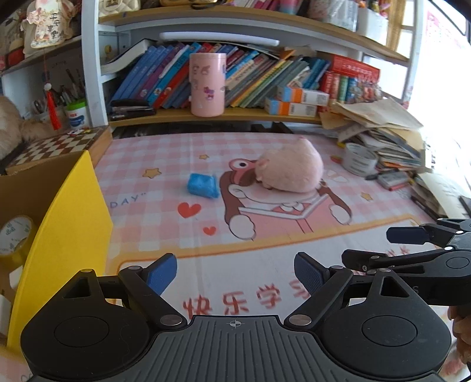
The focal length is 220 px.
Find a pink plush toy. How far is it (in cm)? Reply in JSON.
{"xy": [290, 170], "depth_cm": 31.8}
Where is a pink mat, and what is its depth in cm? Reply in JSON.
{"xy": [265, 255], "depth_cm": 25.6}
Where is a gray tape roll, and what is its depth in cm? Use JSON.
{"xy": [359, 159], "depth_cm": 40.2}
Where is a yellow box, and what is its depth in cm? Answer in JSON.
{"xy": [63, 231], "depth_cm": 13.9}
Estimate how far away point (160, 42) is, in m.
0.450
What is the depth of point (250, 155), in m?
0.445
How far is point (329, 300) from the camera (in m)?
0.067
